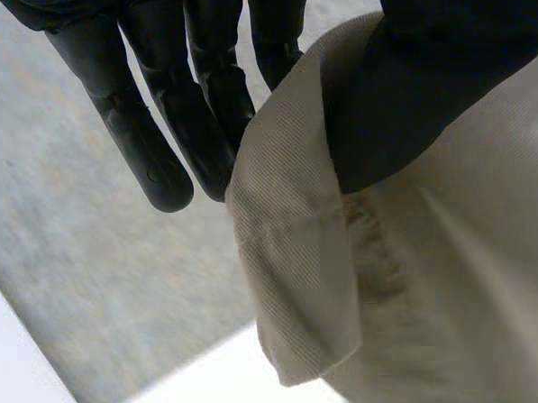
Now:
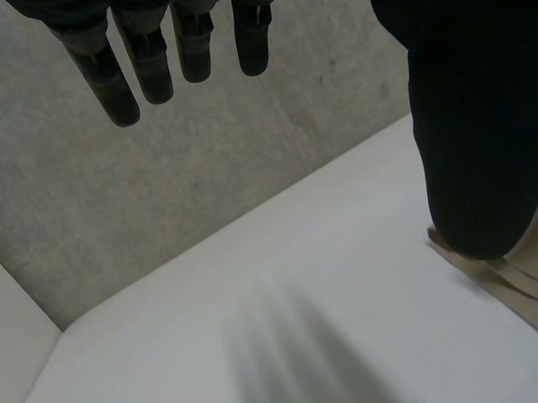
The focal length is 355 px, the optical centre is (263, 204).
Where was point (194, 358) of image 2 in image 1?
out of view
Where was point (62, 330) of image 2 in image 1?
out of view
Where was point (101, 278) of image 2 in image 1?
[138, 368]
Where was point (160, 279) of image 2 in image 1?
[197, 374]
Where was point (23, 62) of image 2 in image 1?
[82, 162]
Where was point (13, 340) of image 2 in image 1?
out of view
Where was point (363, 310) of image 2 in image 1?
out of view
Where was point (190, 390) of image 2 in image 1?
out of view
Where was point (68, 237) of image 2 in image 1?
[108, 326]
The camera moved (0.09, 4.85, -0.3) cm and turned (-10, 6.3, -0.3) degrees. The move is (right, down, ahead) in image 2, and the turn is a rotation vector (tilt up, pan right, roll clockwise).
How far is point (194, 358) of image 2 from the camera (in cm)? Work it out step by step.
Match in image 1: out of view, so can't triangulate
Depth ≈ 42.2 cm
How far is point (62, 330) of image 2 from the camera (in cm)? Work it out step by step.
Match in image 1: out of view, so can't triangulate
Depth ≈ 66.6 cm
